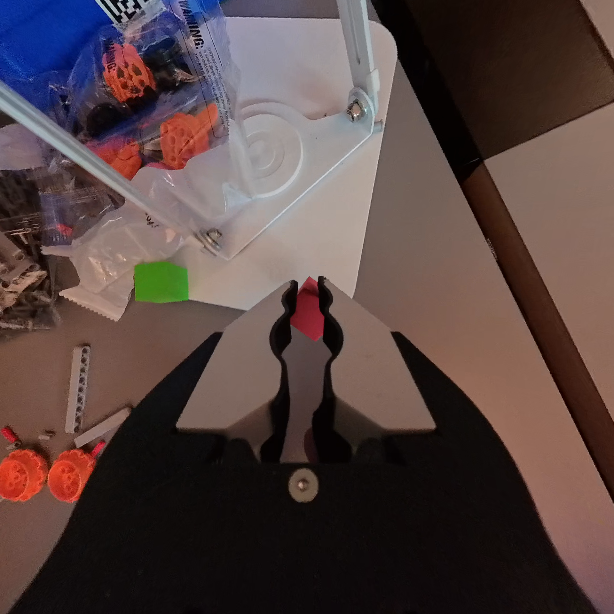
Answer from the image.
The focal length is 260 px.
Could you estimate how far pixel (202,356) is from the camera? Roughly 8.3 centimeters
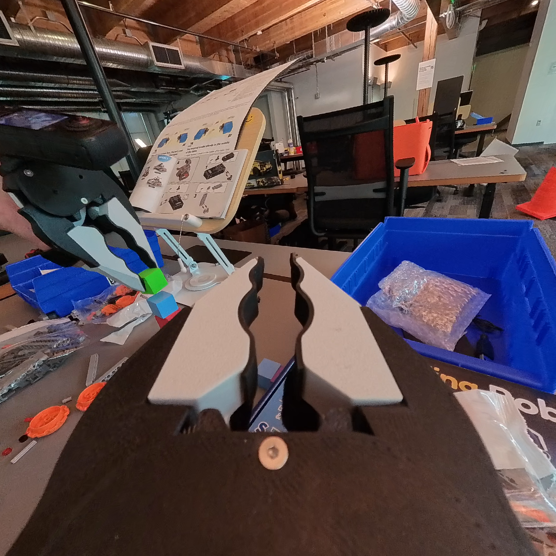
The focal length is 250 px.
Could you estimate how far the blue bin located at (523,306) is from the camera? Roughly 29.7 centimeters
